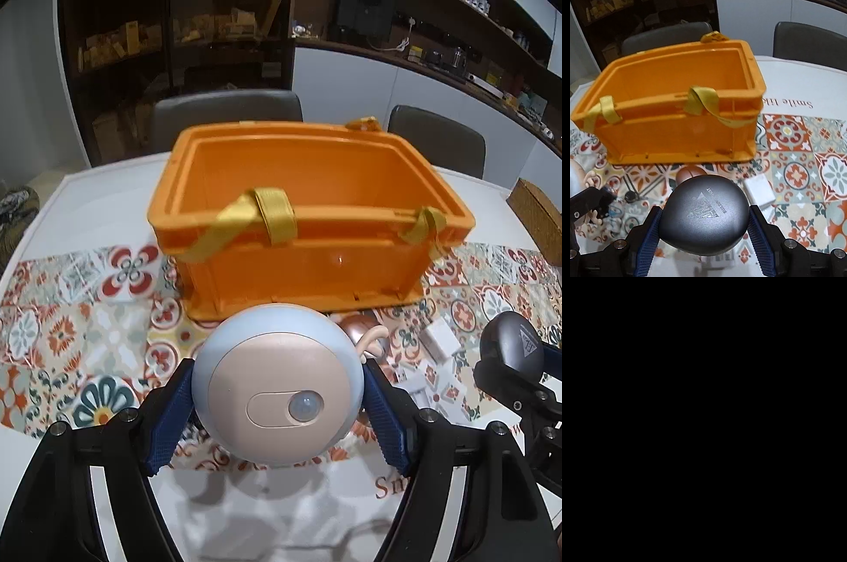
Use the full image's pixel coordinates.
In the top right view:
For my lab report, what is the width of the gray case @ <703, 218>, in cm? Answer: Maybe 5.2cm.
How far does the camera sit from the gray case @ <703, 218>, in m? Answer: 0.098m, roughly.
